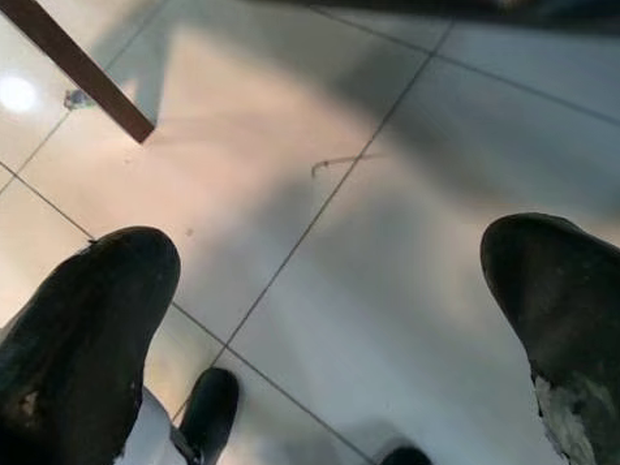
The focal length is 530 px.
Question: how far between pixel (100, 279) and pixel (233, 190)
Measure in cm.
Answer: About 79.6 centimeters.

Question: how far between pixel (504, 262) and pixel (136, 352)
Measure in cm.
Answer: About 6.4 centimeters.

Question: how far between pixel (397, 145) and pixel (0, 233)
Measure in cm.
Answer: About 72.0 centimeters.

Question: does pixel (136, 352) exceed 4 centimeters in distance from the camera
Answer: Yes.

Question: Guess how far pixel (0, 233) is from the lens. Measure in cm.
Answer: Around 92.8 centimeters.

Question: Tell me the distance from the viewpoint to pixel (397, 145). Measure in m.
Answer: Close to 0.844 meters.

